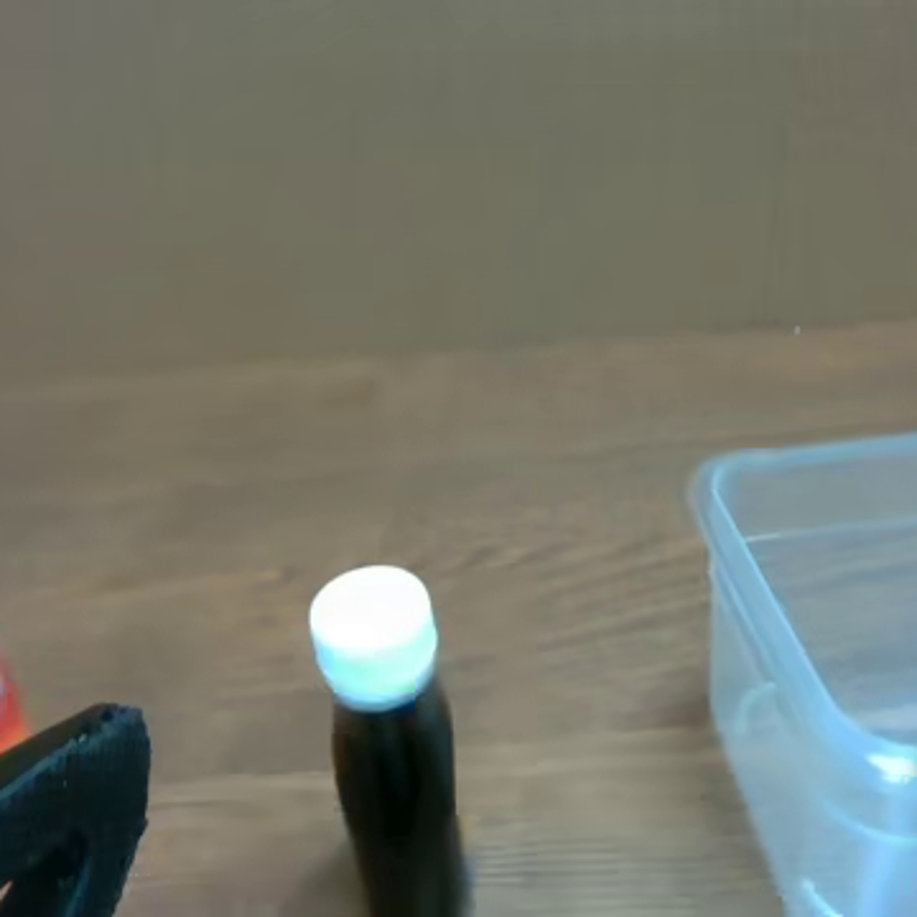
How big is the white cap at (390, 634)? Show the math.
Actual size ≈ 2.7 cm
Opposite edges: (317, 650), (434, 625)
Size in pixels = √((434 − 317)² + (650 − 625)²) = 120 px
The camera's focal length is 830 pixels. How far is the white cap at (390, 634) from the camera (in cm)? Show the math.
Distance from the camera = focal length × actual size ÷ size in pixels = 830 × 2.7 ÷ 120 = 18.7 cm
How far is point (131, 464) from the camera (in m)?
0.491
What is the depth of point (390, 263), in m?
0.579
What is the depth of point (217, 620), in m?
0.367
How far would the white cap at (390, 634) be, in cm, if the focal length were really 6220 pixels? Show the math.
Distance from the camera = focal length × actual size ÷ size in pixels = 6220 × 2.7 ÷ 120 = 139.9 cm
